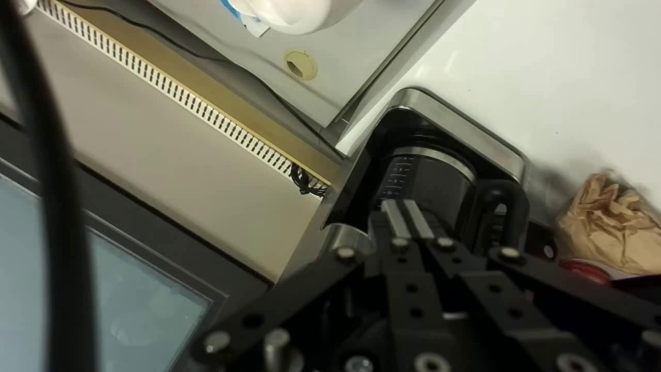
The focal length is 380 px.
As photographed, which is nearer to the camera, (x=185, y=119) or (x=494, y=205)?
(x=494, y=205)

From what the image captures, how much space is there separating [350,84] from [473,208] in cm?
37.8

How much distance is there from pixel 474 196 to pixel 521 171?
0.251ft

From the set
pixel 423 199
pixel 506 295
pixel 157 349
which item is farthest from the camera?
pixel 157 349

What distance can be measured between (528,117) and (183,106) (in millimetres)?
610

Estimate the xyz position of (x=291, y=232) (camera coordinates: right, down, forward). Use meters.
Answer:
(-0.075, 0.088, 0.734)

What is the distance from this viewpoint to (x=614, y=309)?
3.84 inches

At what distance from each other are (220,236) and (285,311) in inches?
24.01

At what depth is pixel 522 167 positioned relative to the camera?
48.4 centimetres

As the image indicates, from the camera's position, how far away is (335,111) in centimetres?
78.9

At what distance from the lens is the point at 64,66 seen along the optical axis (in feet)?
2.25

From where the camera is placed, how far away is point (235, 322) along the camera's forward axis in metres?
0.09

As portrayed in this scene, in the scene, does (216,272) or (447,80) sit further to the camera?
(216,272)

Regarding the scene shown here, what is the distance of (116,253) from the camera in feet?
2.11

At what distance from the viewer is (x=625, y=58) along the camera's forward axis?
389 mm

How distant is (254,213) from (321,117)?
0.26 meters

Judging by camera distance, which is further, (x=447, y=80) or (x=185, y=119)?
(x=185, y=119)

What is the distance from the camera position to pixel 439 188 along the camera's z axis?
1.458 ft

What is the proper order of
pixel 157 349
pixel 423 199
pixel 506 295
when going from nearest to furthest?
pixel 506 295, pixel 423 199, pixel 157 349

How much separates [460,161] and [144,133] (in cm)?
55.7

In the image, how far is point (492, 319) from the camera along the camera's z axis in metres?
0.09

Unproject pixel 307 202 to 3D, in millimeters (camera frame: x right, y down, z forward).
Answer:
(-47, 32, 780)

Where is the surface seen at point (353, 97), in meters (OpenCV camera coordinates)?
(0.046, -0.179, 0.756)
